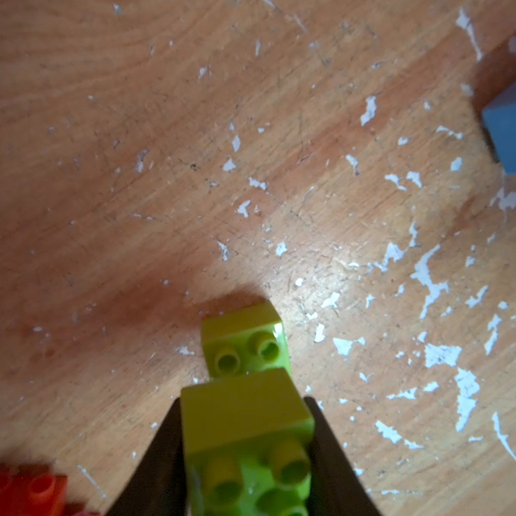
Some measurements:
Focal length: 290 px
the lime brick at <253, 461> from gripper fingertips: 3 centimetres
